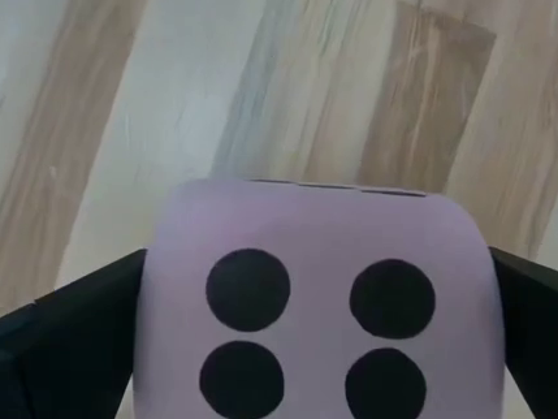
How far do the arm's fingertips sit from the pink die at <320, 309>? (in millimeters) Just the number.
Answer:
28
